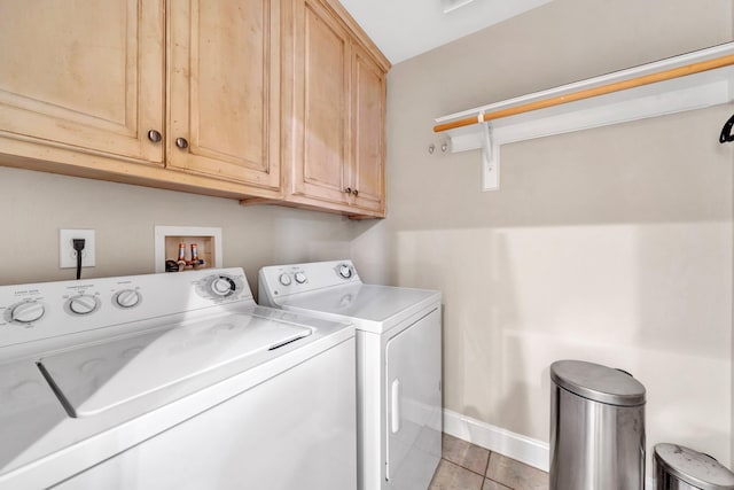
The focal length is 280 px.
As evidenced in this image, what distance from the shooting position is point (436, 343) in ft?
5.18

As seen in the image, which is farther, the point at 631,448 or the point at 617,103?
the point at 617,103

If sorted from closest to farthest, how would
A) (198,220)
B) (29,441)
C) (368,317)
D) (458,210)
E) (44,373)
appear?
1. (29,441)
2. (44,373)
3. (368,317)
4. (198,220)
5. (458,210)

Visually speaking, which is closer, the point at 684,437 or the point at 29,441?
the point at 29,441

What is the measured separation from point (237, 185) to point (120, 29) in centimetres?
52

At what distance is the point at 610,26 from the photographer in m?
1.39

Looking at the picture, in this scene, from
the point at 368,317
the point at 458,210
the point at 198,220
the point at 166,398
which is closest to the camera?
the point at 166,398

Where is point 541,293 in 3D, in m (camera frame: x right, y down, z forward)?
(0.97, 0.27, 1.56)

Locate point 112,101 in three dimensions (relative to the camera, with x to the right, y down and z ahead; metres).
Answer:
(-0.71, -0.40, 0.79)

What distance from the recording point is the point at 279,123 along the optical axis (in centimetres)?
124

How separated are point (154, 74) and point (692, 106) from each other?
2083mm

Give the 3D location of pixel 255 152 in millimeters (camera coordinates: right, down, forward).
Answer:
(-456, -379, 1151)

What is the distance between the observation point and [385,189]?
2.07 m

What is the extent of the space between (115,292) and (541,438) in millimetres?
2129

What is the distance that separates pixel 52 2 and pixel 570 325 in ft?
7.38

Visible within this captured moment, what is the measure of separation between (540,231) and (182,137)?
171 centimetres

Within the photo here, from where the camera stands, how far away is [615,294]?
138 centimetres

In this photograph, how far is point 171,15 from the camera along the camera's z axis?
35.1 inches

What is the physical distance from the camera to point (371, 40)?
1.79m

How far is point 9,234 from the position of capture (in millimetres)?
870

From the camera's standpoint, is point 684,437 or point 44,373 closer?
point 44,373

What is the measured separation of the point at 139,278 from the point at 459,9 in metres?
2.00

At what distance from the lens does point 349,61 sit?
167 centimetres
